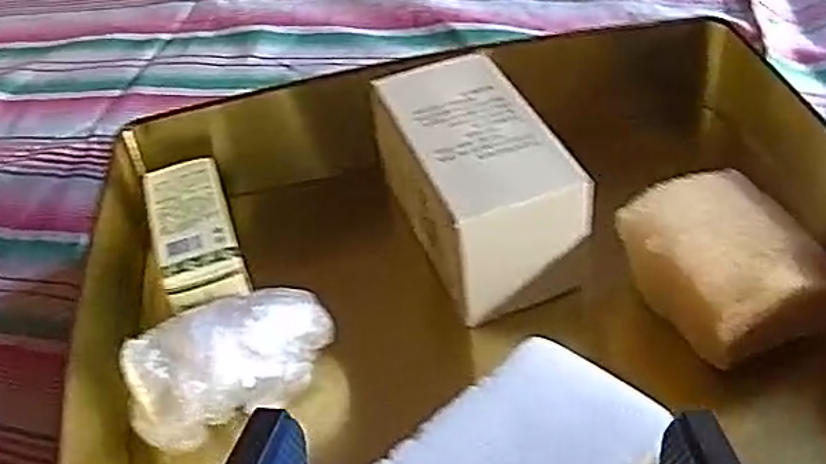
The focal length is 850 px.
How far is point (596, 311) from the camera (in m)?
0.315
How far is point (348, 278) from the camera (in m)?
0.335
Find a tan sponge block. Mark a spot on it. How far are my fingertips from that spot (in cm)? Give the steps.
Where the fingertips would meet: at (479, 423), depth: about 13.1 cm
Tan sponge block: at (717, 256), depth: about 27.8 cm
Forward = object depth - fingertip depth = 27.8 - 13.1 = 14.7 cm
Right of the fingertips: about 8.0 cm
Down from the fingertips: about -1.6 cm
Straight-line distance = sqrt(forward^2 + right^2 + down^2) = sqrt(14.7^2 + 8.0^2 + (-1.6)^2) = 16.8 cm
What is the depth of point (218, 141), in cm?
35.7
